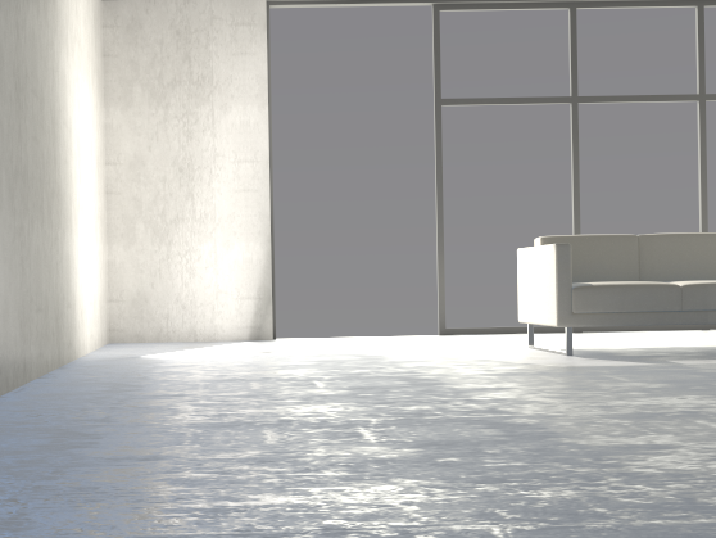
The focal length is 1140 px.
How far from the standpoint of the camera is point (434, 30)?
863 cm

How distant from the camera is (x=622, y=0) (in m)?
8.78

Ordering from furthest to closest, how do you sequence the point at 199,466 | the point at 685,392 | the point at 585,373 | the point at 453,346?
the point at 453,346, the point at 585,373, the point at 685,392, the point at 199,466

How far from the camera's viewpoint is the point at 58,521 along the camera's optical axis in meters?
1.92

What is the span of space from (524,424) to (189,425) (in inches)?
37.3

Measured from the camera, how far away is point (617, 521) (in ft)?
6.30

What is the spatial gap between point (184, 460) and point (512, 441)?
838 mm

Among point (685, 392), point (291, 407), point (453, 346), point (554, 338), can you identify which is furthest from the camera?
point (554, 338)

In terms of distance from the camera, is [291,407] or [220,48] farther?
[220,48]

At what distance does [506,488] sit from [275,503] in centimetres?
46

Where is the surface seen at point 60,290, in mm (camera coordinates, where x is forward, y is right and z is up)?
(5827, -1550, -113)

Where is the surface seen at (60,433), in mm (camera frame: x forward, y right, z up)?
(3101, -827, -458)

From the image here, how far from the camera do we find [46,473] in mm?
2429

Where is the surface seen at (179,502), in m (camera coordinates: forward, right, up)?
(2.09, -0.33, -0.43)

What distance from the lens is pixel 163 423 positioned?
10.9 ft

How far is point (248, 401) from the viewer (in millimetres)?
3932

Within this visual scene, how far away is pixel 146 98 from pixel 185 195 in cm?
76

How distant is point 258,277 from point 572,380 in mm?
4022

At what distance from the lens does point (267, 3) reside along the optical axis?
8.44 m

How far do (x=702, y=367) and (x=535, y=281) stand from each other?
1453mm

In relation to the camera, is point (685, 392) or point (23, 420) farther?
point (685, 392)

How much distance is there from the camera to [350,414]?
351cm
